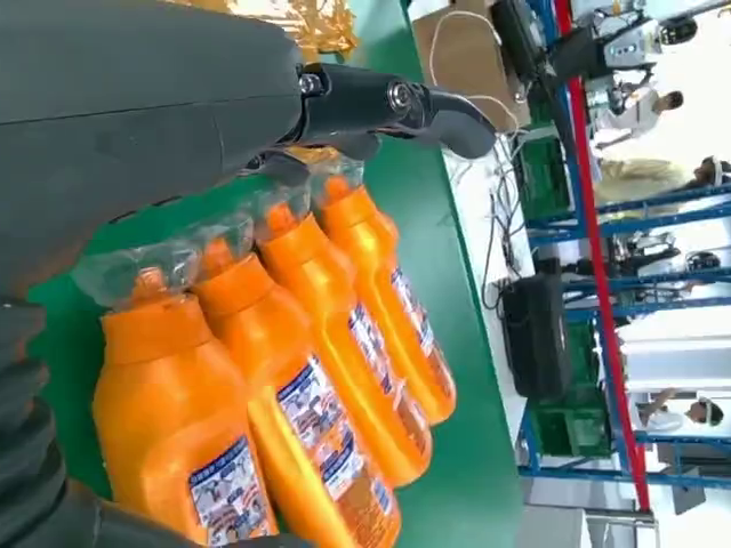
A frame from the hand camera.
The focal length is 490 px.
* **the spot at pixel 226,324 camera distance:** 29.5 centimetres
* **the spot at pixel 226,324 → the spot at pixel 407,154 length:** 46.6 centimetres
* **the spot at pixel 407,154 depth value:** 69.2 centimetres
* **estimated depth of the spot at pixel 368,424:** 38.9 centimetres
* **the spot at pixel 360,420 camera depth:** 38.7 centimetres
